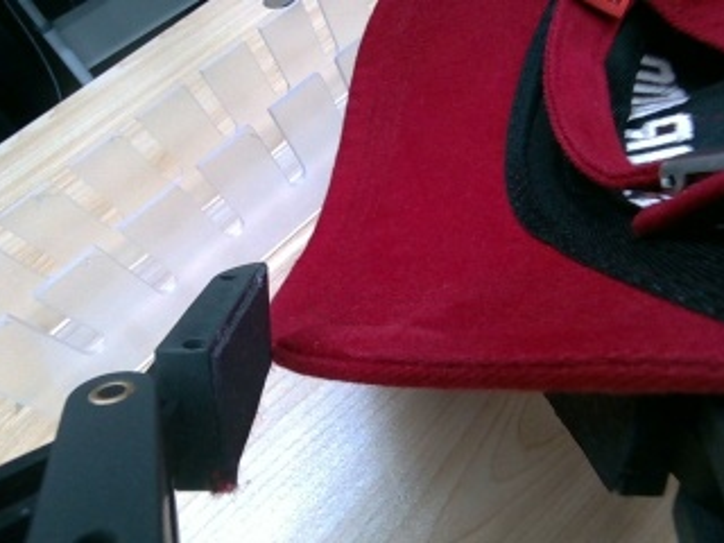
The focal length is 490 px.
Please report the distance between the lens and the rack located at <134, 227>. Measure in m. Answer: ~0.189 m
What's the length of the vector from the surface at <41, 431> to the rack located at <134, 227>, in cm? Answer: ~11.6 cm
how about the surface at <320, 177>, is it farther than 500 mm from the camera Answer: nope
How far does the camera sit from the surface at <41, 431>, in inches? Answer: ~8.8 in
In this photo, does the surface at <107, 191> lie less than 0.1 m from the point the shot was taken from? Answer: nope
